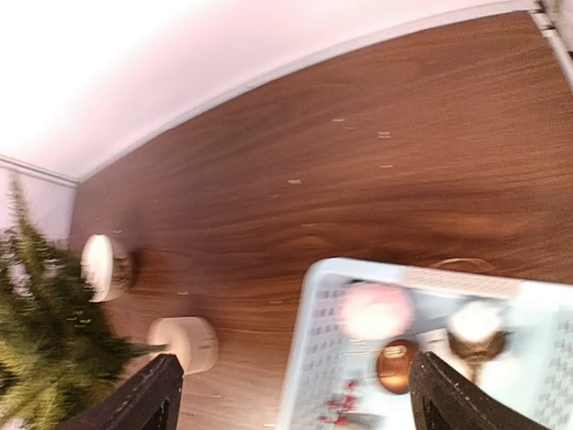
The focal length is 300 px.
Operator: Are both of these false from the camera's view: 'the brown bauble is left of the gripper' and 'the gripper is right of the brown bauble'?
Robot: yes
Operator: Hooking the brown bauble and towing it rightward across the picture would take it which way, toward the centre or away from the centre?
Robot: away from the centre
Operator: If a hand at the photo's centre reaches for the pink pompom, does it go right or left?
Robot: right
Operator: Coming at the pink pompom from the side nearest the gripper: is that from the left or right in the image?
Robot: left
